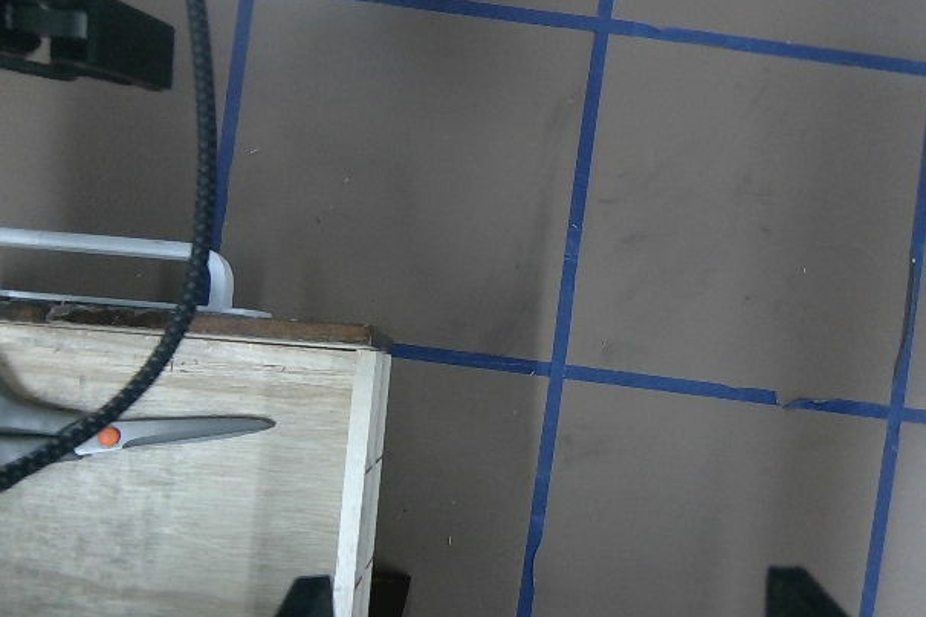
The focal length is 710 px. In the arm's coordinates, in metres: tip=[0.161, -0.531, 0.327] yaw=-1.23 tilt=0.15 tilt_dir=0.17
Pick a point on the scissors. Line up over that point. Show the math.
Scissors: at (28, 422)
Where the gripper would land: (503, 432)
Gap right in the image ≈ -0.245 m
Gap up in the image ≈ 0.025 m
Image right, in the arm's axes = (cos(yaw), sin(yaw)) = (cos(-1.23), sin(-1.23)) = (0.334, -0.942)
Image up, in the arm's axes = (-sin(yaw), cos(yaw)) = (0.942, 0.334)
Move = gap right * image right + gap up * image up = -0.245 * (0.334, -0.942) + 0.025 * (0.942, 0.334) = (-0.058, 0.239) m
Target = tip + move = (0.161, -0.531) + (-0.058, 0.239) = (0.103, -0.292) m
Length of the move = sqrt((-0.058)^2 + 0.239^2) = 0.246 m
Lined up before moving (within 0.02 m)? 0.246 >= 0.02, so no
